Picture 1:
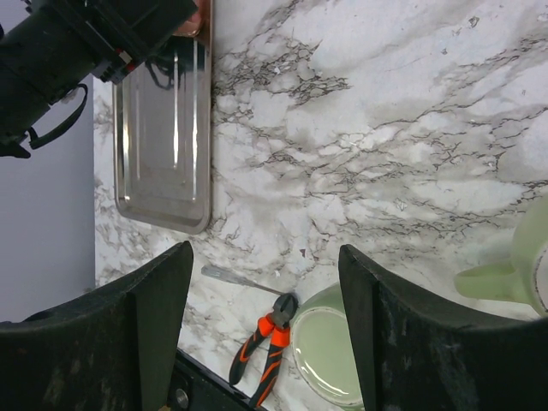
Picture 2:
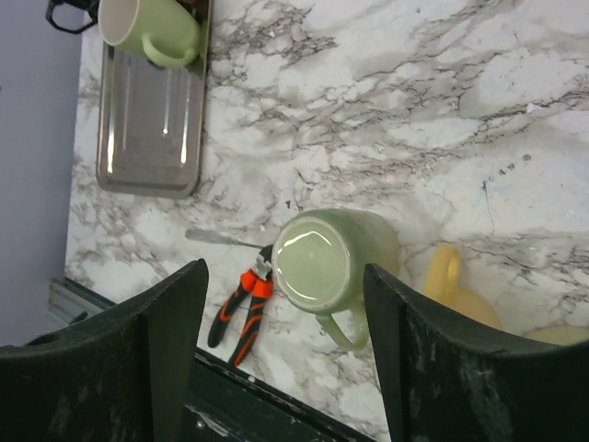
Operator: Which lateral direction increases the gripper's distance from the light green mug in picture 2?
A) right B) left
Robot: A
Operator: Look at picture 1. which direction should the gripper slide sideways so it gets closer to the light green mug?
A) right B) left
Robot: A
